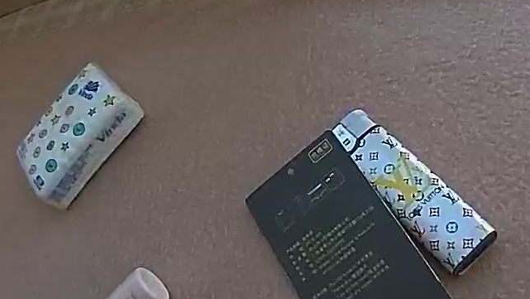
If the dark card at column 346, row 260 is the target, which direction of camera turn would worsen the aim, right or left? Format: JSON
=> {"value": "left"}
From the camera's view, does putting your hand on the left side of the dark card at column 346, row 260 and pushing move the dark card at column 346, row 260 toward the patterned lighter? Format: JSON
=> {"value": "yes"}
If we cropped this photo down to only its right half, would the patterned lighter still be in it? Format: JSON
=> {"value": "yes"}
